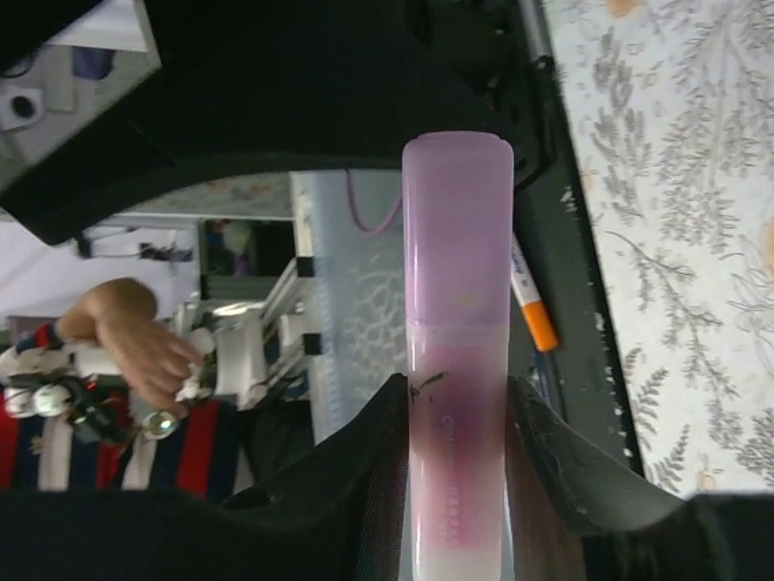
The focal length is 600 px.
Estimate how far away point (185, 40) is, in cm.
13.8
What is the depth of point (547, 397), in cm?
37.8
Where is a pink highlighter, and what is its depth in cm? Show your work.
Position in the image: (456, 163)
Edge pixels: (409, 368), (506, 368)
Size in pixels = 506 - 409 = 97 px
Actual size ≈ 2.2 cm
Distance from the camera = focal length × actual size / size in pixels = 600 × 2.2 / 97 = 13.6 cm
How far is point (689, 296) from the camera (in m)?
0.283
